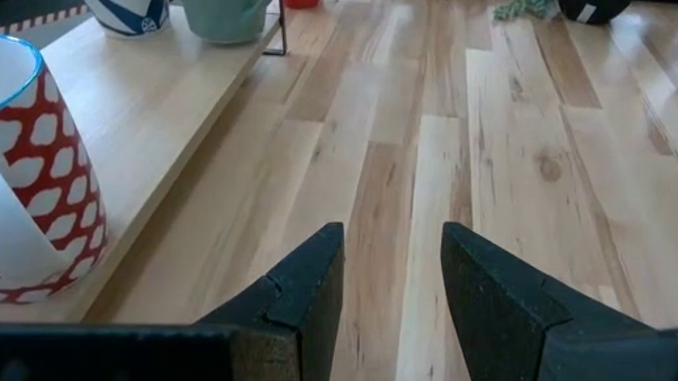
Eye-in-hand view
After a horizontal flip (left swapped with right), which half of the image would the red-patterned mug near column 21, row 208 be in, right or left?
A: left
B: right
B
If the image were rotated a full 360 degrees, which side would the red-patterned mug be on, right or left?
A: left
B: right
A
